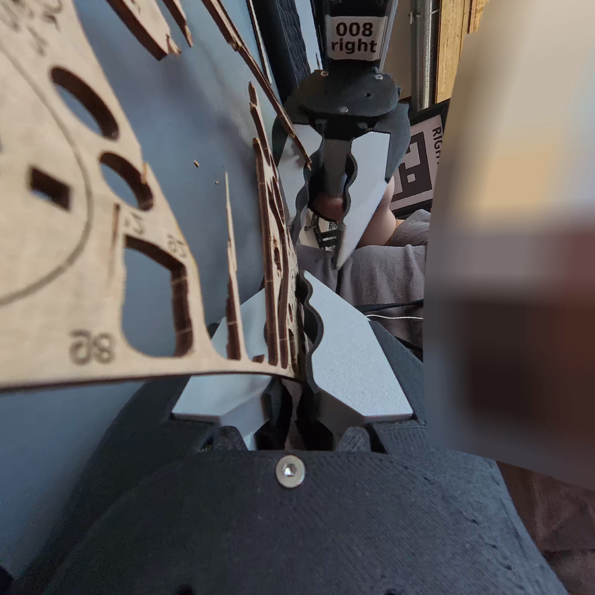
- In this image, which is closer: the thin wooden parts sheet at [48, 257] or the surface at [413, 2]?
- The thin wooden parts sheet at [48, 257].
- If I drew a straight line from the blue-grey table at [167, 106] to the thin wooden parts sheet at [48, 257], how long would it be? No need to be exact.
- 0.11m.
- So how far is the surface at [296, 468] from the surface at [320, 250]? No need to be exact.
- 0.30m.
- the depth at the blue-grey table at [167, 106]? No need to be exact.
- 0.11m.
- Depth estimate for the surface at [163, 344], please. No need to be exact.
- 0.09m.
